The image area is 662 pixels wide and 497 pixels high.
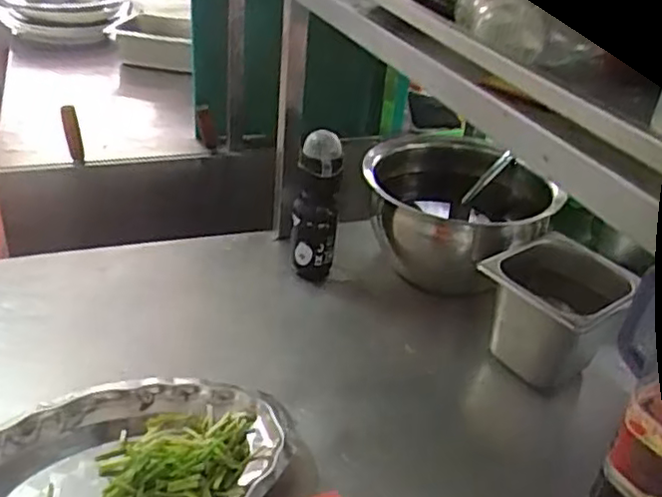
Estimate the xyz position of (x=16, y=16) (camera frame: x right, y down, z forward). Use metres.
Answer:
(-0.964, -0.710, 2.017)

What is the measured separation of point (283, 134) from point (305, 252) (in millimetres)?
315

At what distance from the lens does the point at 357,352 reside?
0.87 metres

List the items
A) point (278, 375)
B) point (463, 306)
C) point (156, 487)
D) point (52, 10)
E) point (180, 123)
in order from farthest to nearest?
point (52, 10) → point (180, 123) → point (463, 306) → point (278, 375) → point (156, 487)

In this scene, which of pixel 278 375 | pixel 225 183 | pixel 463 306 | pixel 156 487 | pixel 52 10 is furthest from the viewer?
pixel 52 10

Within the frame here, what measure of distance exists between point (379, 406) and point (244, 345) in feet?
0.67

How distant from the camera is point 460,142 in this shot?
119.1 centimetres

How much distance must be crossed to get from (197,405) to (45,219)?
34.87 inches

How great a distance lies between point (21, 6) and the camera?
6.697 ft

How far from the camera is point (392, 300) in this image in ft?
3.60

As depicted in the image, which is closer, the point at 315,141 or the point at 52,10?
the point at 315,141

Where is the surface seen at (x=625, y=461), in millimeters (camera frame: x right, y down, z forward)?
(289, 209, 646)

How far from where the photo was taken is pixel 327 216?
984 millimetres

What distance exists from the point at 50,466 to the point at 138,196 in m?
0.80

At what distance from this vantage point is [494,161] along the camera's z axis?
43.94 inches

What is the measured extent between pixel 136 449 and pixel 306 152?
46.8 cm

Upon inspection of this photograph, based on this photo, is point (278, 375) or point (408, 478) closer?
point (408, 478)

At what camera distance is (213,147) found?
1.47 m

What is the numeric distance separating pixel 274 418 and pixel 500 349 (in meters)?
0.34

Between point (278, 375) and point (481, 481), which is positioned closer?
point (481, 481)

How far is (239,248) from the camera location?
1.11 m

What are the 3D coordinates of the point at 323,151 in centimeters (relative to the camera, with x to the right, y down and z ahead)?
(-1.1, -14.3, 97.1)

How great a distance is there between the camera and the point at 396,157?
1144 mm
